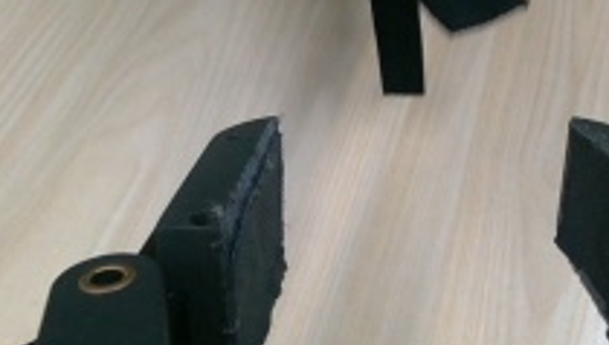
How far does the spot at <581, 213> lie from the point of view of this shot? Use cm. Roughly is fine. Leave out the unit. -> 9
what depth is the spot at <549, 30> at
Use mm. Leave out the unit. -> 273
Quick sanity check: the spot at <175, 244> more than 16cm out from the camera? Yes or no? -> No.
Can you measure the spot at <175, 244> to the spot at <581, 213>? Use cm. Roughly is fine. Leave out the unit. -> 6
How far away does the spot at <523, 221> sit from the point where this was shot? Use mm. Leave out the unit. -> 232
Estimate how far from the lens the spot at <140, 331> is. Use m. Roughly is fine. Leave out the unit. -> 0.06
